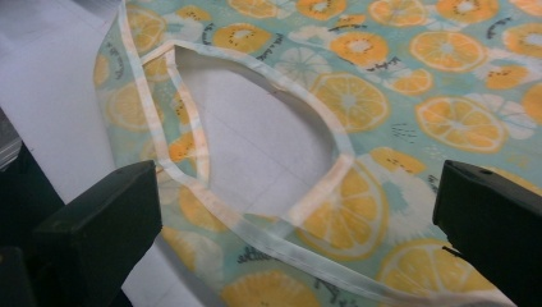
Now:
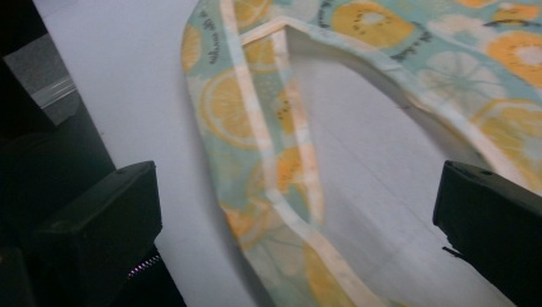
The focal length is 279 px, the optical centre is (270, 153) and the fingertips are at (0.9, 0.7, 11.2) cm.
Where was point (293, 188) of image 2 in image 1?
[186, 159]
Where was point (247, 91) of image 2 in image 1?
[144, 94]
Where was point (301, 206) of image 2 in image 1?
[190, 169]
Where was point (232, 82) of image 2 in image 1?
[132, 89]
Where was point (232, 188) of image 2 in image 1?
[128, 158]
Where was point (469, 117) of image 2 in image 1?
[309, 88]
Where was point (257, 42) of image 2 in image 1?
[154, 61]
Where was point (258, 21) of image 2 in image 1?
[155, 45]
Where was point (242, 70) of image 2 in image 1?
[140, 81]
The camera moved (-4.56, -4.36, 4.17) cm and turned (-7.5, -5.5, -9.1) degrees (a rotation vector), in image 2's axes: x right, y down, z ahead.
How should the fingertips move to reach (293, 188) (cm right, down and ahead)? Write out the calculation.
In image 1: (186, 159)
Lens distortion: small
Without the rotation = (186, 159) rotated by (7.5, 5.5, 9.1) degrees = (217, 112)
Parallax in x = 217 - 293 = -76 px
Pixels from centre = 217 - 270 = -53 px
Depth = (focal length * move right - pixels from centre * move ahead) / parallax = (279 * (-4.56) - (-53) * 4.17) / (-76) = (-1272.24 - (-221.01)) / (-76) = -1051.23 / (-76) = 13.8 cm
Right of the camera = (x - centre x) * depth / focal length = (293 - 270) * 13.8 / 279 = 1.1 cm
Down from the camera = (y - centre y) * depth / focal length = (188 - 153) * 13.8 / 279 = 1.7 cm
Offset = (right, down, depth) - fingertips = (1.1, 1.7, 13.8) - (0.9, 0.7, 11.2) = (0.2, 1.0, 2.6) cm
Between the fingers? no
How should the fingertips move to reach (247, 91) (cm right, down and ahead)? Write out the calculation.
In image 1: (144, 94)
Lens distortion: small
Without the rotation = (144, 94) rotated by (7.5, 5.5, 9.1) degrees = (184, 40)
Parallax in x = 184 - 247 = -63 px
Pixels from centre = 184 - 270 = -86 px
Depth = (focal length * move right - pixels from centre * move ahead) / parallax = (279 * (-4.56) - (-86) * 4.17) / (-63) = (-1272.24 - (-358.62)) / (-63) = -913.62 / (-63) = 14.5 cm
Right of the camera = (x - centre x) * depth / focal length = (247 - 270) * 14.5 / 279 = -1.2 cm
Down from the camera = (y - centre y) * depth / focal length = (91 - 153) * 14.5 / 279 = -3.2 cm
Offset = (right, down, depth) - fingertips = (-1.2, -3.2, 14.5) - (0.9, 0.7, 11.2) = (-2.1, -3.9, 3.3) cm
Between the fingers? no
